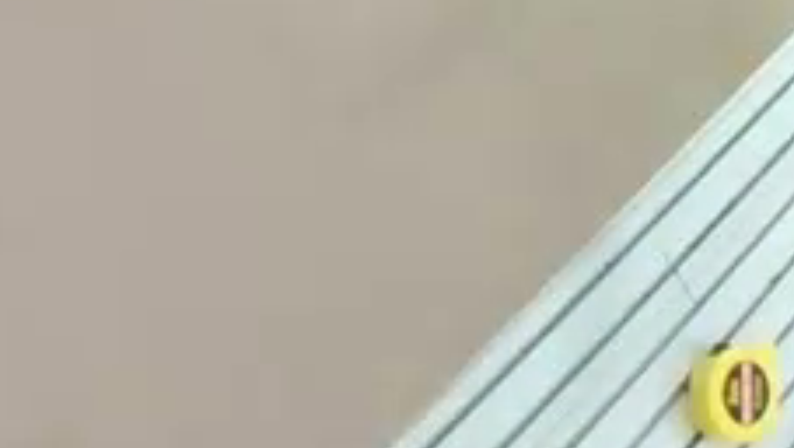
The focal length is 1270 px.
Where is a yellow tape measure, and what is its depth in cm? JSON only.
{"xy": [736, 393], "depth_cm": 75.1}
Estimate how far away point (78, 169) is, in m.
0.43
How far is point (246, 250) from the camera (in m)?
0.46
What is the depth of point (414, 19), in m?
0.51
